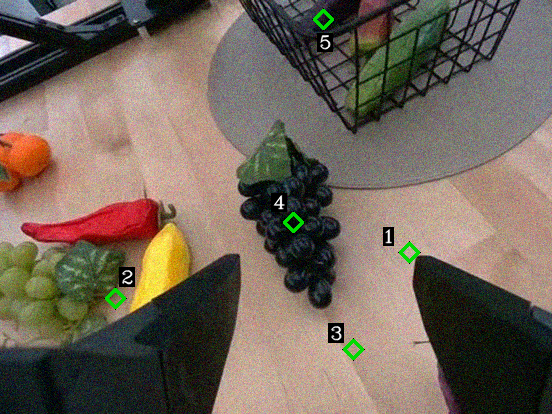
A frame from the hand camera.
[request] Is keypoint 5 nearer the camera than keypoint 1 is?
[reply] no
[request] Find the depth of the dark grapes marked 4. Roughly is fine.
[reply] 10 inches
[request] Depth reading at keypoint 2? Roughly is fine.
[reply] 12 inches
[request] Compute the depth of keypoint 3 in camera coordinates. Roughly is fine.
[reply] 10 inches
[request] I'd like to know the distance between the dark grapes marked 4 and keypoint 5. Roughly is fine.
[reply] 11 inches
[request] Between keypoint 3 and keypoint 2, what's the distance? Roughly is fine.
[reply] 8 inches
